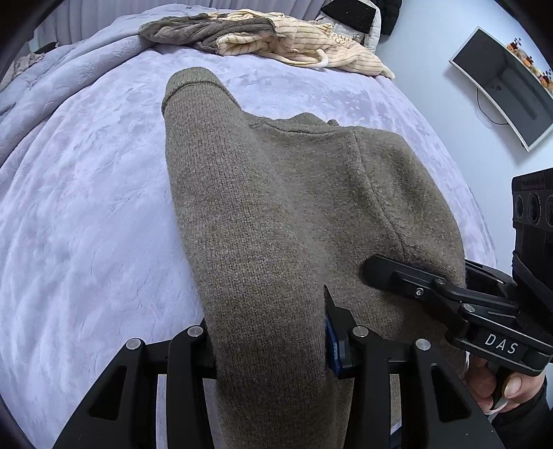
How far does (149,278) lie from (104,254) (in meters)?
0.058

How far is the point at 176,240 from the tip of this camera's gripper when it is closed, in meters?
0.113

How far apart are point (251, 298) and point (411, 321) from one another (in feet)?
0.346

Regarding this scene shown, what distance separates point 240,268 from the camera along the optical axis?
7.6cm

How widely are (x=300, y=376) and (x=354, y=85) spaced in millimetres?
631

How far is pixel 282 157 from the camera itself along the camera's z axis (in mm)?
152

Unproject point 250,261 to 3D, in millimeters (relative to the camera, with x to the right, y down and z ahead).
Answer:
(-10, 9, 78)

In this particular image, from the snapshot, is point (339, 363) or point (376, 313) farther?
point (376, 313)

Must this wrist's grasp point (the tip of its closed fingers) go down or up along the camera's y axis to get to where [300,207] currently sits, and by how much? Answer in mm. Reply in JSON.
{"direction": "up", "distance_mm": 53}

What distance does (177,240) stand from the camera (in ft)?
0.607

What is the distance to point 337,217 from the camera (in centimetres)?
13.4

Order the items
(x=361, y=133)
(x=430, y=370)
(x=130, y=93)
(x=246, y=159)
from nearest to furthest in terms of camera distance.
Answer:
(x=430, y=370)
(x=246, y=159)
(x=361, y=133)
(x=130, y=93)

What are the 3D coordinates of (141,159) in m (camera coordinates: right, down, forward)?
(-0.164, -0.092, 0.207)

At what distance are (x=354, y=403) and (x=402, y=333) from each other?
0.083 m

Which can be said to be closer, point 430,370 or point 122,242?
point 430,370

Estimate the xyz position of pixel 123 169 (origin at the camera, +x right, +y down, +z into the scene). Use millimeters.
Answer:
(-183, -79, 195)

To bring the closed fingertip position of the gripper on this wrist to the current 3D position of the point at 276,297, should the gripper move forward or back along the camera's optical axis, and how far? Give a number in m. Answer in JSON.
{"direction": "back", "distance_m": 0.056}

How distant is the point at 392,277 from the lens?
0.106 m

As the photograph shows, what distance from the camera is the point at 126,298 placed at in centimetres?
14.8

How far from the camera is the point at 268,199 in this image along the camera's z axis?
3.59 inches

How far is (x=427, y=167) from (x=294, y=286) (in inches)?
18.51

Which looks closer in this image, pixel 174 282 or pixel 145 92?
pixel 174 282

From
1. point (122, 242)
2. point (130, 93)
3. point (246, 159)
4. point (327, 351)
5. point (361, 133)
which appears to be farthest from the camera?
point (130, 93)

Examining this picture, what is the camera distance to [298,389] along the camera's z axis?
6.5 centimetres

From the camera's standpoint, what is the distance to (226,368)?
0.063 m

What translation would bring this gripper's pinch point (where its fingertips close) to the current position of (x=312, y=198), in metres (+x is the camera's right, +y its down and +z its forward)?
(0.023, -0.060, 0.009)
